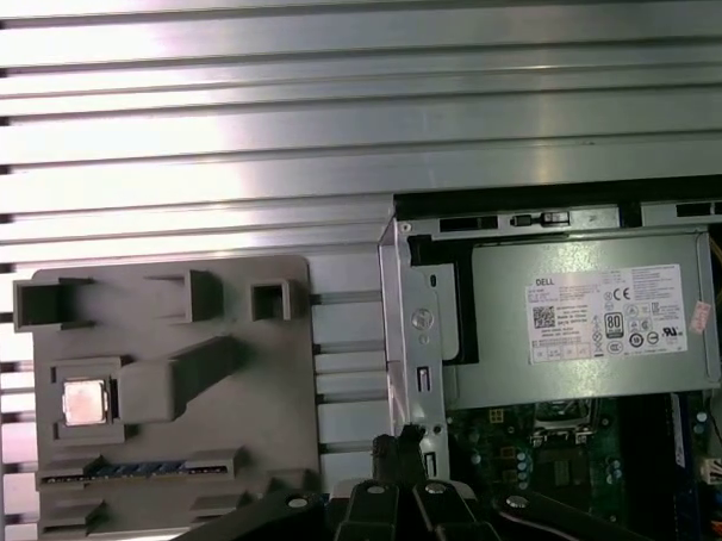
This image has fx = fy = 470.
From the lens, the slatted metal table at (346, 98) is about 15.3 inches away.
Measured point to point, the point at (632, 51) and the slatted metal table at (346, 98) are 9.6 inches apart.
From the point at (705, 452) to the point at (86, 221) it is 20.9 inches.
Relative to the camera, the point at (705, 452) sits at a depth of 14.4 inches.
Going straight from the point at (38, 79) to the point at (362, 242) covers 11.8 inches.
